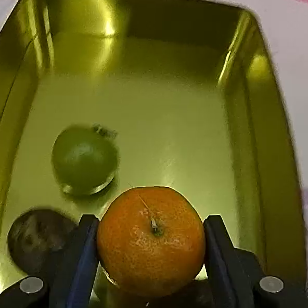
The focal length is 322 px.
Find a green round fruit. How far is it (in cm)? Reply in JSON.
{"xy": [84, 158], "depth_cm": 16.3}
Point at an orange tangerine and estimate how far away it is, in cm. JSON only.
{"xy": [152, 241], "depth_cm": 9.8}
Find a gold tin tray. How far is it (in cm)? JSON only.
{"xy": [279, 127], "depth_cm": 17.2}
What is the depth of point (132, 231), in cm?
9.9
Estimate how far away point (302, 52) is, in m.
0.276
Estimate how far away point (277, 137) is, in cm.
17.6
